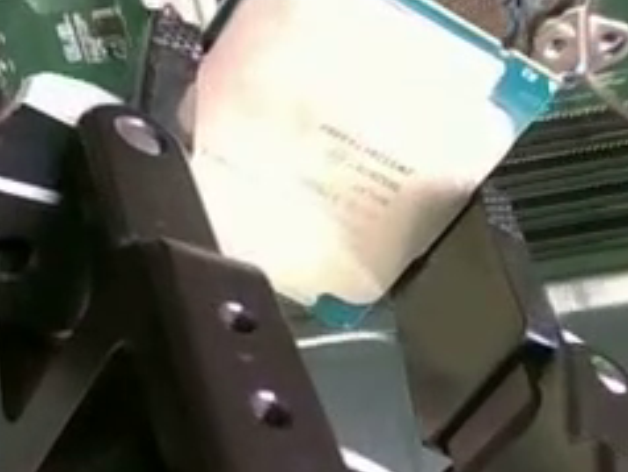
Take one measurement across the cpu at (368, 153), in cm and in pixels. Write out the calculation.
Actual span ≈ 4.4 cm
Edge pixels: (203, 54), (461, 209)
Span in the image = √((461 - 203)² + (209 - 54)²) = 301 px
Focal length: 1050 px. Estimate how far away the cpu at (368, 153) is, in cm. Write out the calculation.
Depth = focal length · actual span / span in the image = 1050 · 4.4 / 301 = 15.3 cm
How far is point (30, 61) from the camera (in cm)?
23.1
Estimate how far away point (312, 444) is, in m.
0.079
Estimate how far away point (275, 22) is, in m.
0.137
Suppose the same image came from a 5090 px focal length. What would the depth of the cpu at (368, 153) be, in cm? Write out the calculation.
Depth = focal length · actual span / span in the image = 5090 · 4.4 / 301 = 74.4 cm
